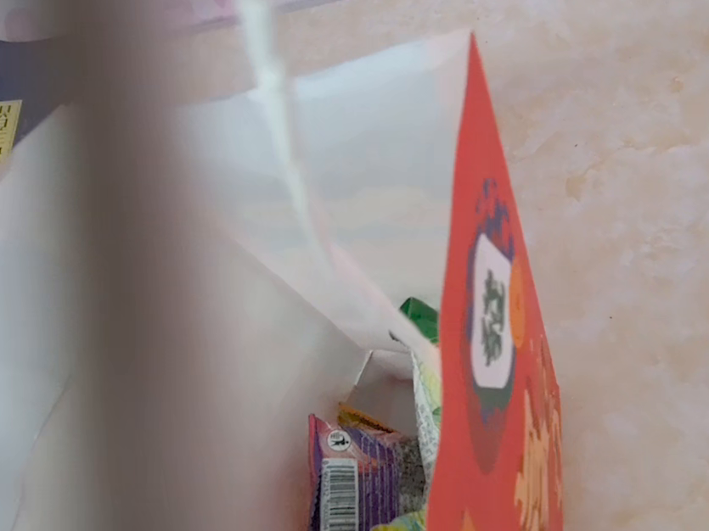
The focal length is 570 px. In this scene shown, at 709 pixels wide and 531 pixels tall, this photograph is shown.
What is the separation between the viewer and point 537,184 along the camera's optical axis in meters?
0.42

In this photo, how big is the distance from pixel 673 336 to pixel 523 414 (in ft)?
0.81

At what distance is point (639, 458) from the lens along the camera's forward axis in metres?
0.32

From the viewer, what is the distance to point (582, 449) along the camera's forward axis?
32.8 centimetres

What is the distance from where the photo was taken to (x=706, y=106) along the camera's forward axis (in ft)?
1.34

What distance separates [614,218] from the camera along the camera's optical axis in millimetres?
389

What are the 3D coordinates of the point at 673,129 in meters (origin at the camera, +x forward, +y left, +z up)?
(0.407, -0.240, 0.095)

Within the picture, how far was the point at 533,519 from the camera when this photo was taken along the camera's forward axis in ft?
0.57

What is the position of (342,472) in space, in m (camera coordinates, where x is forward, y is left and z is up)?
(0.266, 0.004, -0.092)

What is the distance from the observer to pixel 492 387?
0.12 metres

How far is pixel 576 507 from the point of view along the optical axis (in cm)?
31.4

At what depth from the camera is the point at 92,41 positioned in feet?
2.14

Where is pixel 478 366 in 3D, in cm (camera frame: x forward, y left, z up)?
(11.2, -2.6, -1.9)

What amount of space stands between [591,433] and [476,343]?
0.870 ft
